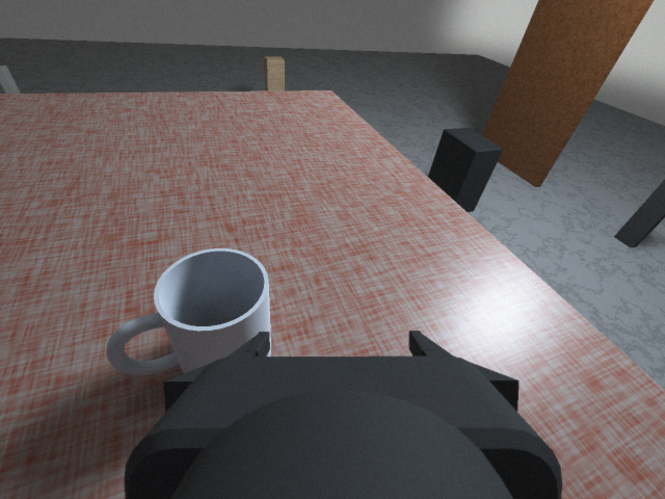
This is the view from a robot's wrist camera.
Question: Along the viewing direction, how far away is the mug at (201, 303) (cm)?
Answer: ~27.2 centimetres

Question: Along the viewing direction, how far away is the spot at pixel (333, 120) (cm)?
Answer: ~69.9 centimetres

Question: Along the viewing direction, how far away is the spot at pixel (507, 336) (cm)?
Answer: ~32.2 centimetres

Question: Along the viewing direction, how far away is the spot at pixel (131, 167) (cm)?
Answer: ~47.7 centimetres

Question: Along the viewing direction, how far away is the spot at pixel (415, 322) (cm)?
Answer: ~32.3 centimetres

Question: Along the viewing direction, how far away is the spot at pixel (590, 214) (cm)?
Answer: ~184.2 centimetres

